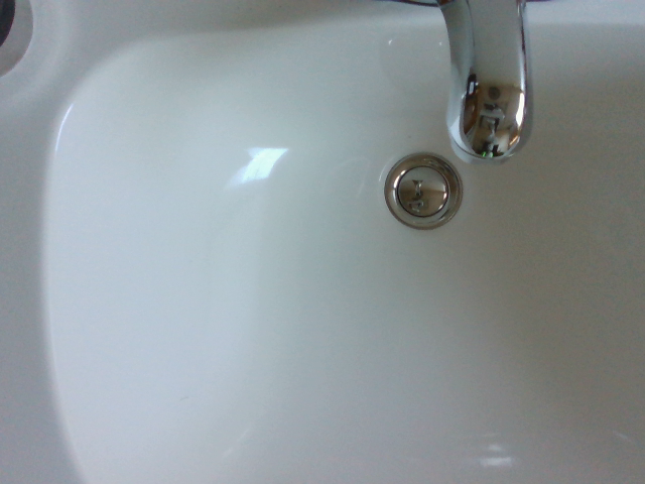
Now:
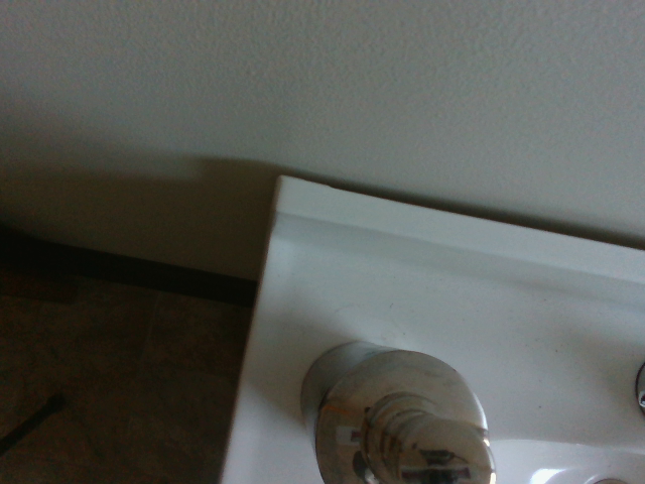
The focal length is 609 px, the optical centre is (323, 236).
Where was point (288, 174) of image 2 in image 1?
out of view
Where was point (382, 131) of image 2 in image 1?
out of view
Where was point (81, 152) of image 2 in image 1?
out of view
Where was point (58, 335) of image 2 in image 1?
out of view
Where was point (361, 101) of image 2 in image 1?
out of view
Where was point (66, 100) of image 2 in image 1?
out of view
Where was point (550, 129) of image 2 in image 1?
out of view
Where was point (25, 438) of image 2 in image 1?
out of view
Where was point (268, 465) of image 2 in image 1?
out of view
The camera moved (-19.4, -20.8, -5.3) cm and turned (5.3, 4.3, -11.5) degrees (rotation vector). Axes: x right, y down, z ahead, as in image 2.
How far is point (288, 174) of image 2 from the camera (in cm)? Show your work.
Same point in image 1: out of view, so can't triangulate
Depth ≈ 32.9 cm
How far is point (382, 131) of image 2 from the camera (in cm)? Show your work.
Same point in image 1: out of view, so can't triangulate
Depth ≈ 24.3 cm
